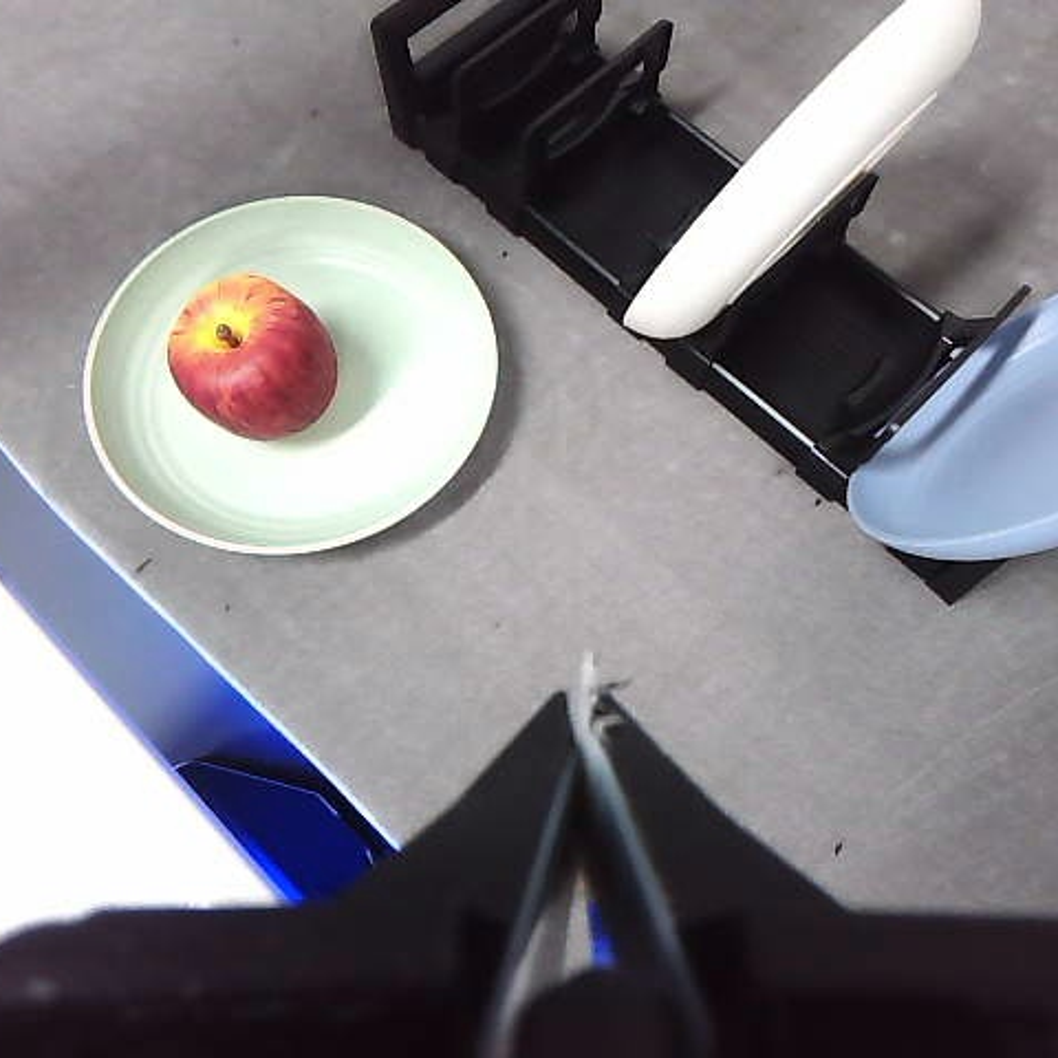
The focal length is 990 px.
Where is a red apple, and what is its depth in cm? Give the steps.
Position in the image: (254, 355)
Endpoints: (200, 413), (306, 307)
Apparent span = √((306 − 200)² + (413 − 307)²) = 150 px
True span ≈ 6.8 cm
Depth = focal length × true span ÷ apparent span = 990 × 6.8 ÷ 150 = 44.9 cm
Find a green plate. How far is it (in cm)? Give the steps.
Position in the image: (393, 375)
Endpoints: (84, 375), (497, 375)
Apparent span = 497 − 84 = 413 px
True span ≈ 20.0 cm
Depth = focal length × true span ÷ apparent span = 990 × 20.0 ÷ 413 = 47.9 cm
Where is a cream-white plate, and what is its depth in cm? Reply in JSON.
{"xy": [810, 155], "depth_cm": 34.8}
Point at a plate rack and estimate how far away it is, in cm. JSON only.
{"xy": [611, 186], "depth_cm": 55.6}
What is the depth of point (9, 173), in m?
0.552
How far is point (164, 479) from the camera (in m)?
0.483
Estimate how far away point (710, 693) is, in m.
0.464
